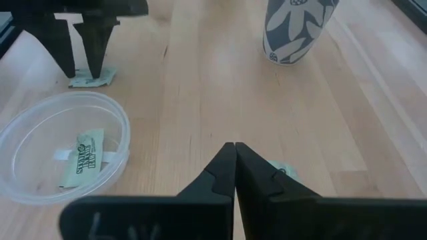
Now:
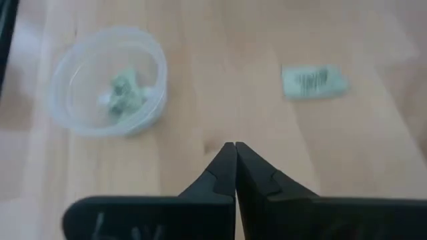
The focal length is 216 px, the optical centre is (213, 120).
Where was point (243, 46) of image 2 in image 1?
[214, 125]
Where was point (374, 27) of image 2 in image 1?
[332, 131]
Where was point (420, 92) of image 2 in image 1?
hidden
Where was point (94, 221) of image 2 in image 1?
on the gripper
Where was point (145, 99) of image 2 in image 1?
[105, 164]
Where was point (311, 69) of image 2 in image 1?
[273, 161]
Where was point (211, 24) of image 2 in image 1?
[189, 98]
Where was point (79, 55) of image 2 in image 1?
[47, 106]
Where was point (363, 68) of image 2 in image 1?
[320, 168]
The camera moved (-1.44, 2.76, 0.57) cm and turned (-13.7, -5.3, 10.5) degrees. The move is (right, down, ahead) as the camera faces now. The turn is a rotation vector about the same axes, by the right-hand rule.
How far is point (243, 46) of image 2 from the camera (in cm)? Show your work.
Same point in image 1: (214, 125)
Lens distortion: small
With the camera's turn undone = (214, 125) rotated by (13.7, 5.3, -10.5) degrees = (230, 71)
Shift in y = 71 − 46 = 25 px
Pixels from centre = 71 − 120 = -49 px
Depth = (focal length × move down − pixels from centre × move ahead) / shift = (216 × 2.76 − (-49) × 0.57) / 25 = (596.16 − (-27.93)) / 25 = 624.09 / 25 = 25.0 cm
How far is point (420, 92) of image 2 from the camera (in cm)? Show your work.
Same point in image 1: hidden, so can't triangulate
Depth by eye ≈ 20.8 cm
